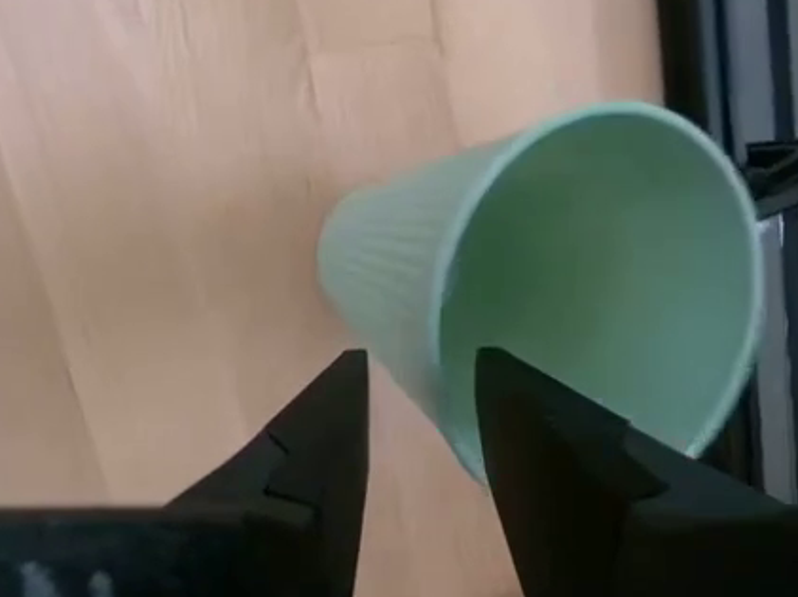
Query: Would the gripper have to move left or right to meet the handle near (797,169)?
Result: right
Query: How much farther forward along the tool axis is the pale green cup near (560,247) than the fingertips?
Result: about 7.0 centimetres
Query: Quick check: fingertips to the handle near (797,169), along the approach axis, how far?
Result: about 14.6 centimetres
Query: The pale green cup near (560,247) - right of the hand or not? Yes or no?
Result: yes
